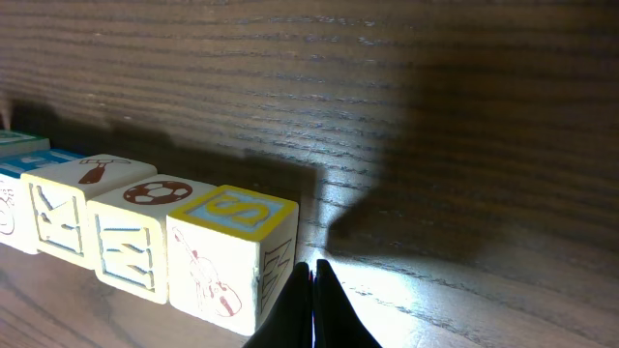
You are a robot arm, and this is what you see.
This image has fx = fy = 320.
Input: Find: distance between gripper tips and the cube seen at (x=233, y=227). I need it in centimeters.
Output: It's 3.0 cm.
